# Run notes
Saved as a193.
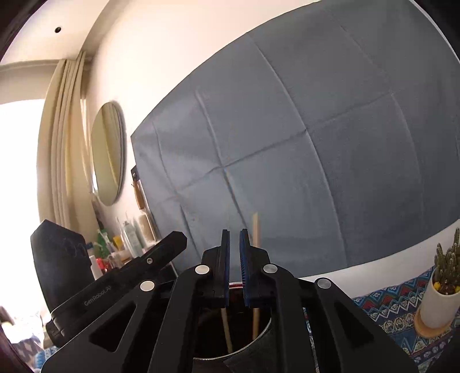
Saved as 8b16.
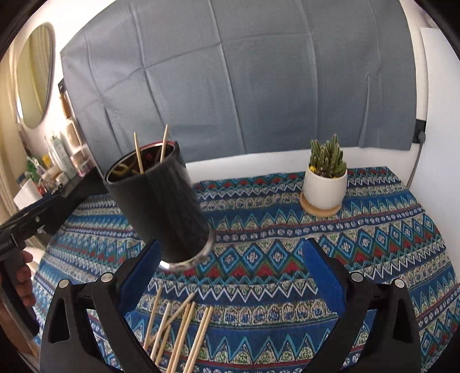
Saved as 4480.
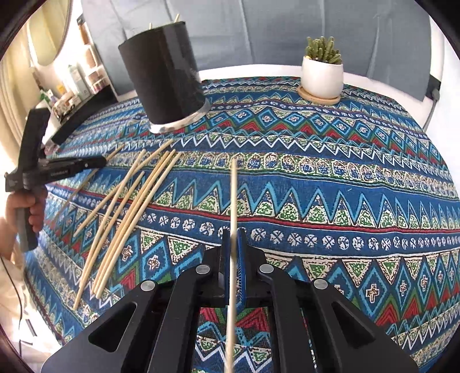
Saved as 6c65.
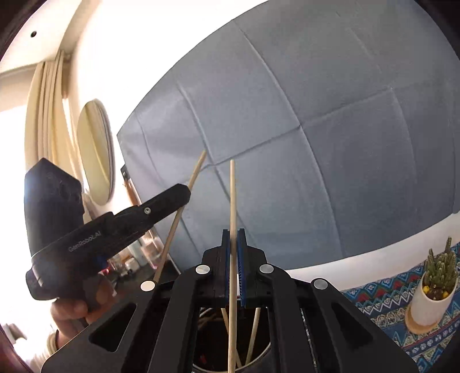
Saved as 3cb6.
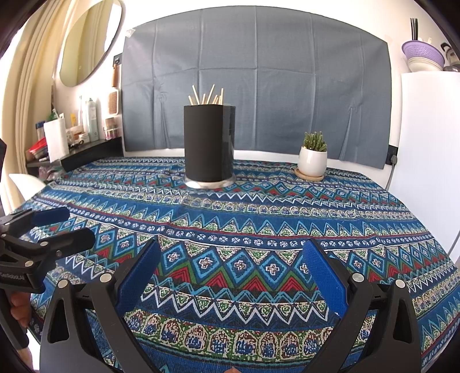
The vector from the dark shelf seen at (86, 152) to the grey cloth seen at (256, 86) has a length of 67 centimeters.
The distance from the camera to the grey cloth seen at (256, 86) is 53 centimeters.
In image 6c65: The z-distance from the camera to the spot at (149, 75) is 42 centimeters.
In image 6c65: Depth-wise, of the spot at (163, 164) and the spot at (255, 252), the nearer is the spot at (255, 252).
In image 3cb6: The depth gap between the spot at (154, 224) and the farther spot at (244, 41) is 23 centimeters.
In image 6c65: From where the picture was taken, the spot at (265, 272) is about 7 centimeters away.
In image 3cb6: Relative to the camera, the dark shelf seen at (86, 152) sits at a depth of 49 centimeters.
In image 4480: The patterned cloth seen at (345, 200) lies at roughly 14 centimeters from the camera.
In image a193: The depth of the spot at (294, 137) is 32 centimeters.
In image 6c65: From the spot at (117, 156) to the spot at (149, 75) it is 36 centimeters.
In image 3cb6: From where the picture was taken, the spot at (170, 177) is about 41 centimeters away.
